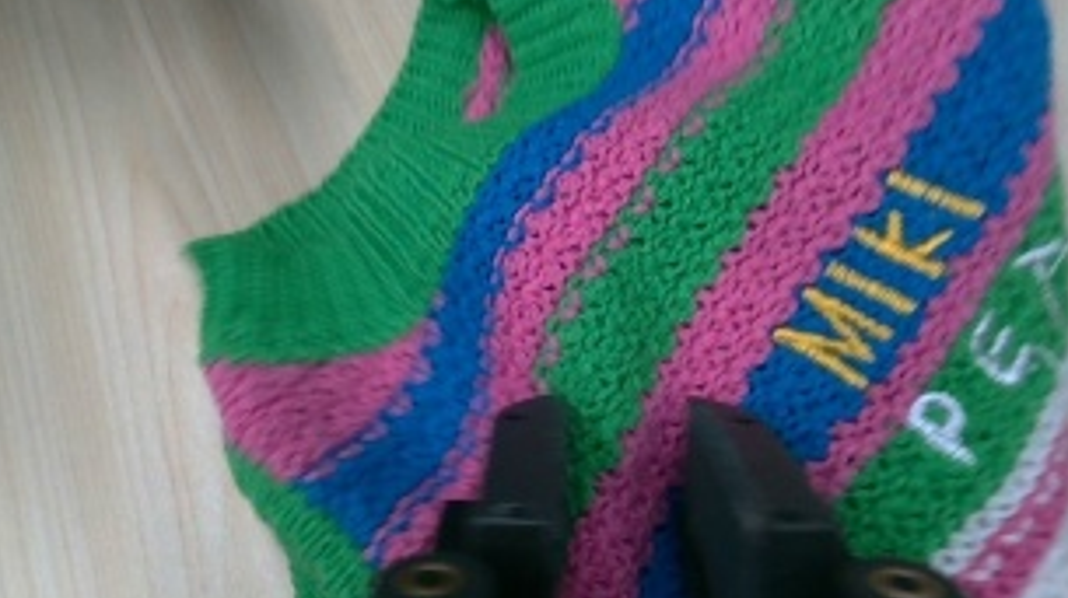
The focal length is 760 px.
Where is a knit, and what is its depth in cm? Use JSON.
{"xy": [744, 222], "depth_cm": 9.4}
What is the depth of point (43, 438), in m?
0.166
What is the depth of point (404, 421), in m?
0.104
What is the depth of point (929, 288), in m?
0.086
